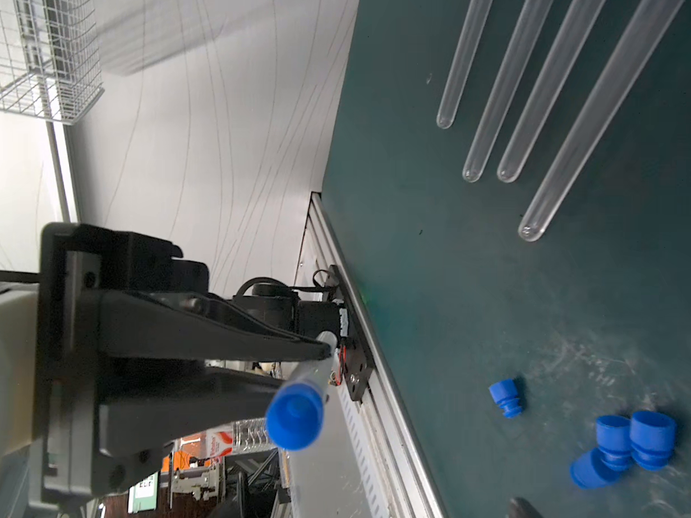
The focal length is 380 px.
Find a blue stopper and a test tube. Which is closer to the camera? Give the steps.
Blue stopper: pixel (295, 409), depth ≈ 9.9 cm
Test tube: pixel (598, 110), depth ≈ 19.8 cm
Comparison: 9.9 < 19.8
Answer: blue stopper
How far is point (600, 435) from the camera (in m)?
0.175
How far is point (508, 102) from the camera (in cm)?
26.0
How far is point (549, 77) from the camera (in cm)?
22.7
